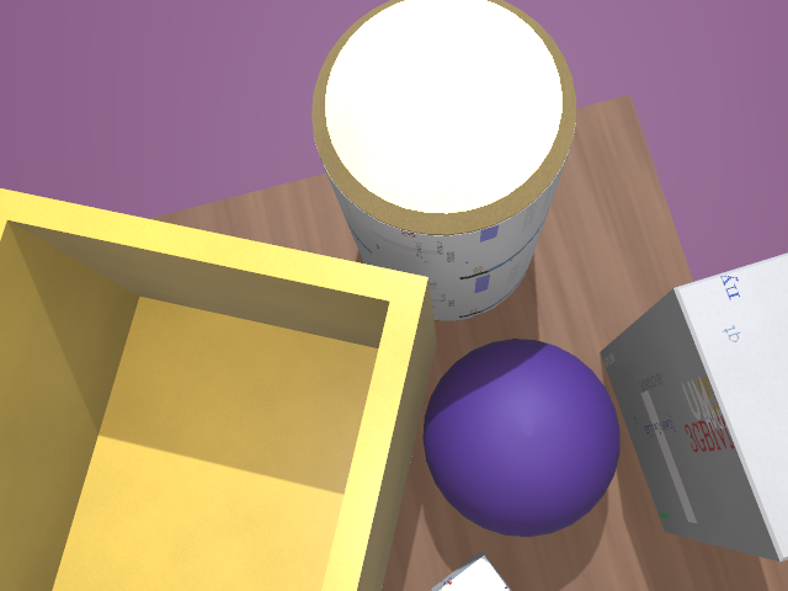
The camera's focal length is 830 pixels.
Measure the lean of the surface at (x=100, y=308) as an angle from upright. About 0°.
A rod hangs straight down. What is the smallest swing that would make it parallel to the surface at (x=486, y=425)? About 67°.
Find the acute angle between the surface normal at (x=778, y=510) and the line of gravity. About 0°.
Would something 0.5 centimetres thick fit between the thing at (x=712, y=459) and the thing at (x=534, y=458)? Yes.
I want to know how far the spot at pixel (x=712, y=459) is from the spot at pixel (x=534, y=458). About 4.9 centimetres.
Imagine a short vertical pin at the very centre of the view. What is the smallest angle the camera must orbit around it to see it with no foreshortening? About 77°.
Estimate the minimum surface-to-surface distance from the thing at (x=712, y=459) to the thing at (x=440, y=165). About 3.8 centimetres.
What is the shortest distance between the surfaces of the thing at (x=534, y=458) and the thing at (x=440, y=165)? About 1.5 centimetres.
